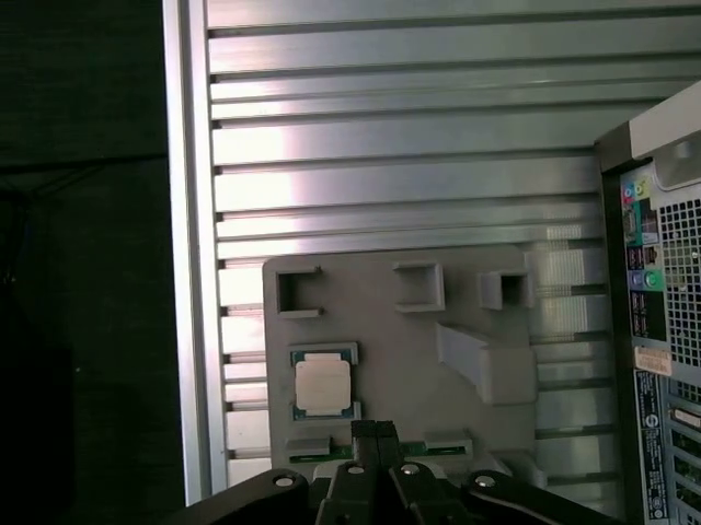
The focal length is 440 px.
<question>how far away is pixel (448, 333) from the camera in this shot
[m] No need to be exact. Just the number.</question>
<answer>0.33</answer>
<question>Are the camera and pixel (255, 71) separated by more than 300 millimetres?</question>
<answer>yes</answer>
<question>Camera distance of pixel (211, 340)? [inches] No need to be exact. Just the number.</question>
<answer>14</answer>
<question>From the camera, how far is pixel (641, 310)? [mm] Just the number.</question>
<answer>337</answer>
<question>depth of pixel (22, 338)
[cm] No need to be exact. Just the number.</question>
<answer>118</answer>
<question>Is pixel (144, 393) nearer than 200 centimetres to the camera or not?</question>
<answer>yes</answer>
